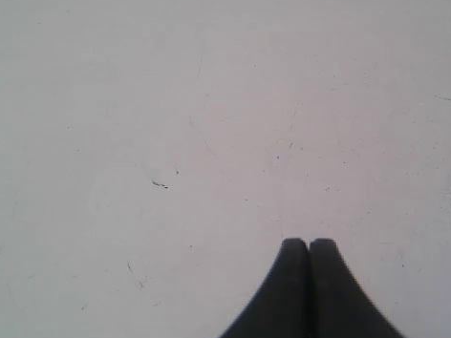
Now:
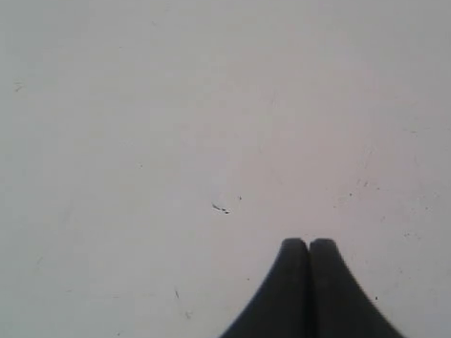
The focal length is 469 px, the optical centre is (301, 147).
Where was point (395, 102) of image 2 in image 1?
[315, 59]
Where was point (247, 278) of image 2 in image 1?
[191, 246]
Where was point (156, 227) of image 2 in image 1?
[102, 210]
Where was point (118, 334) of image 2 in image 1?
[81, 311]
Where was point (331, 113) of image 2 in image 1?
[256, 76]
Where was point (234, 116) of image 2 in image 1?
[163, 89]
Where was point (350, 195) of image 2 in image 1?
[277, 158]
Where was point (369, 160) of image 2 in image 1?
[293, 122]
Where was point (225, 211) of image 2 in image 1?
[165, 187]
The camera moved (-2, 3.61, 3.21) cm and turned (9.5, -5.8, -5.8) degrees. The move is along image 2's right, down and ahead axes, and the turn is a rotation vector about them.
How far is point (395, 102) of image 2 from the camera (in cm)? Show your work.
In image 1: (315, 59)
Lens distortion: small
Corrected for the turn = (315, 59) rotated by (-9.5, 5.8, 5.8) degrees = (367, 142)
Disparity in y = 142 − 102 = 40 px
Pixels from centre = 142 − 147 = -5 px
Depth = (focal length × move down − pixels from centre × move ahead) ÷ disparity = (469 × 3.61 − (-5) × 3.21) ÷ 40 = (1693.09 − (-16.05)) ÷ 40 = 1709.14 ÷ 40 = 42.7 cm
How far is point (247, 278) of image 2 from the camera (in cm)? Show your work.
In image 1: (191, 246)
Lens distortion: small
Corrected for the turn = (191, 246) rotated by (-9.5, 5.8, 5.8) degrees = (222, 318)
Disparity in y = 318 − 278 = 40 px
Pixels from centre = 318 − 147 = 171 px
Depth = (focal length × move down − pixels from centre × move ahead) ÷ disparity = (469 × 3.61 − 171 × 3.21) ÷ 40 = (1693.09 − 548.91) ÷ 40 = 1144.18 ÷ 40 = 28.6 cm
